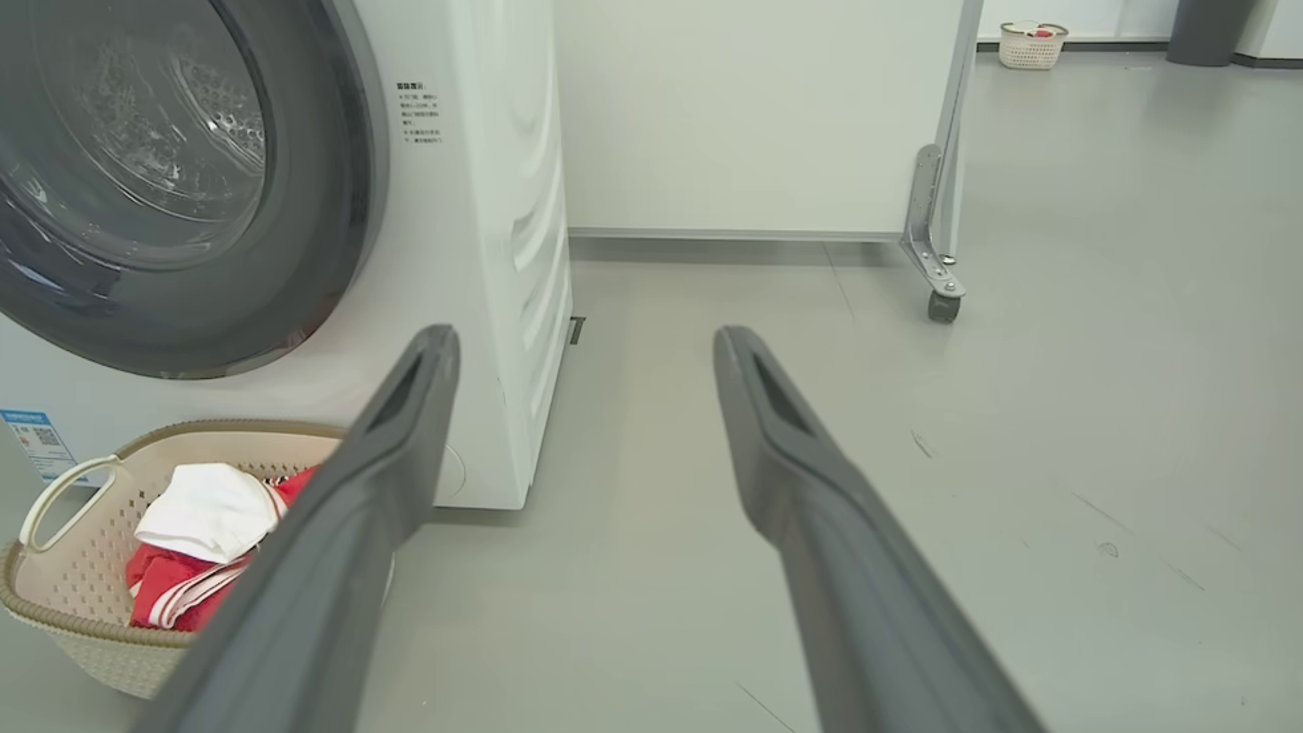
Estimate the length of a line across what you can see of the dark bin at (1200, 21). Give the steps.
True span ≈ 22.0 cm
Endpoints: (1177, 17), (1244, 29)
Span in the image = √((1244 − 1177)² + (29 − 17)²) = 68 px
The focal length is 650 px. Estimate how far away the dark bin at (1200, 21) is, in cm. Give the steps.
Depth = focal length × true span ÷ span in the image = 650 × 22.0 ÷ 68 = 210.3 cm
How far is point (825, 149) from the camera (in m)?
1.076
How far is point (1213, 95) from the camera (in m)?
1.934
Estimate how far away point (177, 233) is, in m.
0.603
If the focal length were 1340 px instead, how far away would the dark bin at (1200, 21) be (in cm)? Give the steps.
Depth = focal length × true span ÷ span in the image = 1340 × 22.0 ÷ 68 = 433.5 cm
